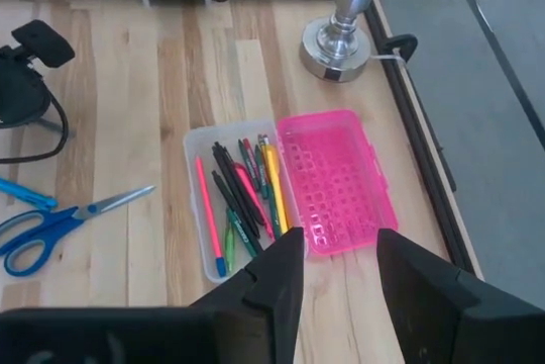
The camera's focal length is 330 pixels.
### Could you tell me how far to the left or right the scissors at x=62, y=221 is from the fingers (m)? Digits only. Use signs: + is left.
+0.326

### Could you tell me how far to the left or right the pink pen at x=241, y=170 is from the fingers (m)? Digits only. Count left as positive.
+0.112

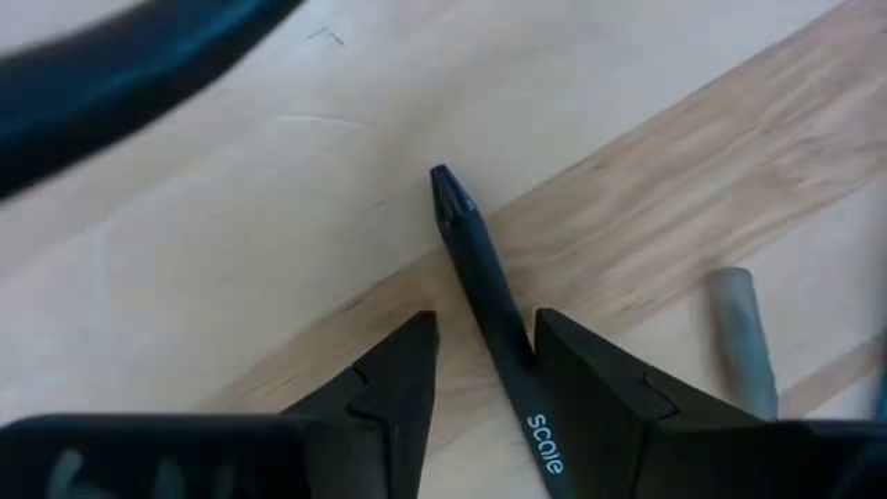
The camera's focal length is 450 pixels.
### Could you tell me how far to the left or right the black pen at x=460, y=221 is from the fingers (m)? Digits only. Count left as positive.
+0.007

